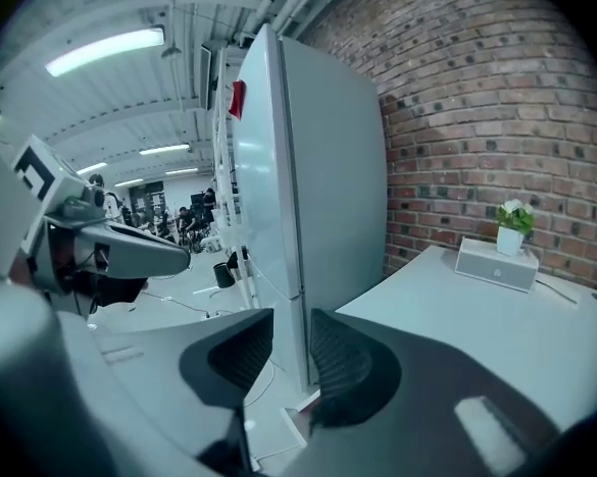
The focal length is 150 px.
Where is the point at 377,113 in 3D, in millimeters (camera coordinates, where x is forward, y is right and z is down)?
(512, 341, -534)

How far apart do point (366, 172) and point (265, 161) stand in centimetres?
37.2

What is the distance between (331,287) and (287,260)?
0.226m

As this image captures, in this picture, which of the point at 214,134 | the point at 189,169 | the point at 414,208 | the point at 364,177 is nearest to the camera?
the point at 364,177

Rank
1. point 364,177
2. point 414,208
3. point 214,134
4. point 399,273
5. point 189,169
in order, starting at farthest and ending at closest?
point 189,169 > point 214,134 > point 414,208 > point 364,177 > point 399,273

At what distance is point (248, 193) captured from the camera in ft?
1.811

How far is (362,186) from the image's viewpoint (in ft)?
1.697

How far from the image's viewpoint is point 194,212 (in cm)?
331.1

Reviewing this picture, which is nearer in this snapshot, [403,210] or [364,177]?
[364,177]

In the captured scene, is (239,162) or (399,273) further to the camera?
(239,162)

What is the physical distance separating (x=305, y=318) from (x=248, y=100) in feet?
2.440

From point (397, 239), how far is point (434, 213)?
0.215 m

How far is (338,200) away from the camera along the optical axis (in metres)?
0.458

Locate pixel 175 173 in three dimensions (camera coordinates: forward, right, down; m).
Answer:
(3.055, -3.085, -1.621)

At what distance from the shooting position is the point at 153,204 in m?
2.917

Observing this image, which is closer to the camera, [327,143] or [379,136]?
[327,143]

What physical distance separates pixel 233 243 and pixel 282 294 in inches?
34.55

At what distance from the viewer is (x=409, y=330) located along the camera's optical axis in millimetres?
214

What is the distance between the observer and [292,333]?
0.462m

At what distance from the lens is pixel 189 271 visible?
6.777 feet

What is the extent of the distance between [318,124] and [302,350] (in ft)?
2.427

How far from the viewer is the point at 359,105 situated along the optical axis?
1.466ft

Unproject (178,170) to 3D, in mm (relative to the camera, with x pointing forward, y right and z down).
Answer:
(3052, -2992, -1689)
